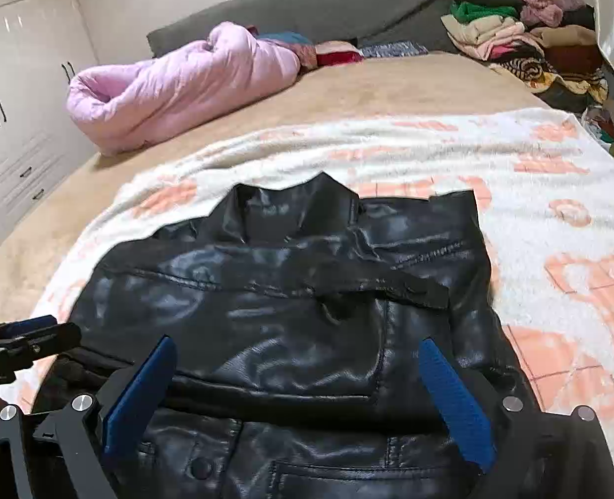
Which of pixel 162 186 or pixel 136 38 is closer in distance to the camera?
pixel 162 186

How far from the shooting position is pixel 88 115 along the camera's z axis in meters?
0.738

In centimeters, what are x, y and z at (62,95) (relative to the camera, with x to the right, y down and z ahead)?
(-184.3, -118.3, 152.0)

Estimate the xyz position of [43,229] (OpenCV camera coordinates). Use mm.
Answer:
(-746, -60, 623)

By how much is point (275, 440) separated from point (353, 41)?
6.196 ft

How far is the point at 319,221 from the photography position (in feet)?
0.993

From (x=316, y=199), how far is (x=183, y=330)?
0.633 ft

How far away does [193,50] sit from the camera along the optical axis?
87.0 cm

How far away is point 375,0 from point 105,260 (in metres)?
1.879

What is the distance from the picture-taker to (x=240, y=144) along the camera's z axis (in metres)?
0.560

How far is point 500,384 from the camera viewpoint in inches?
5.86

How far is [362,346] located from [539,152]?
1.451 feet

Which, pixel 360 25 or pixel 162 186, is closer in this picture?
pixel 162 186

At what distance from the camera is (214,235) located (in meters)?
0.326

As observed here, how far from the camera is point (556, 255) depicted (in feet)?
0.738

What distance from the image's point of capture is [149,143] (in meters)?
0.907

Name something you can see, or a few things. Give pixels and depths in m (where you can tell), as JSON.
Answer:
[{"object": "blanket", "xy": [572, 237]}, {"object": "tan bed", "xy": [398, 83], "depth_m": 0.829}, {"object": "rolled pink duvet", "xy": [181, 78], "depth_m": 0.792}]

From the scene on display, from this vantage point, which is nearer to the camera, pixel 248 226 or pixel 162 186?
pixel 248 226
